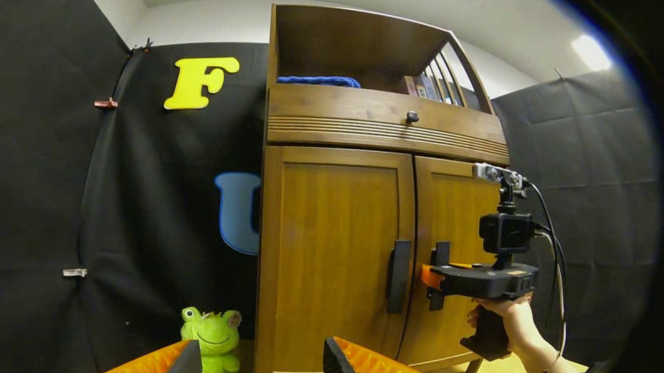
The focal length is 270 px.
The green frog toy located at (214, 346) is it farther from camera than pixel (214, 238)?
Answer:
No.
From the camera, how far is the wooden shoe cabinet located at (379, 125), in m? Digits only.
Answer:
0.510
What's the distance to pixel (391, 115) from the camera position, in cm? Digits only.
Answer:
52.0
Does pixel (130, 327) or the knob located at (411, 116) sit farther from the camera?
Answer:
pixel (130, 327)
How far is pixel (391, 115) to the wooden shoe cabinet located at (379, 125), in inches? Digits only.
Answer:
1.6
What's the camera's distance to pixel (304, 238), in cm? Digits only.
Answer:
44.4
